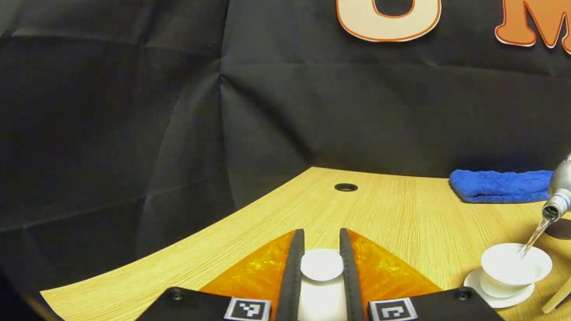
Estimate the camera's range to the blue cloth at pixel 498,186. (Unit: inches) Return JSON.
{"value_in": 16.3}
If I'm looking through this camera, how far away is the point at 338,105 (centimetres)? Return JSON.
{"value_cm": 65.2}
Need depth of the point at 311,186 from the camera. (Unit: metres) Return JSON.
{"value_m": 0.616}
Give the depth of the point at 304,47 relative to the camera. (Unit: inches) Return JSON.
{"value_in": 24.4}
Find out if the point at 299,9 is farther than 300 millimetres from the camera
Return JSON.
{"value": true}
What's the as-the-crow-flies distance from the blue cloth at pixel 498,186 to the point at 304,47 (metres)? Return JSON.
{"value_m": 0.654}
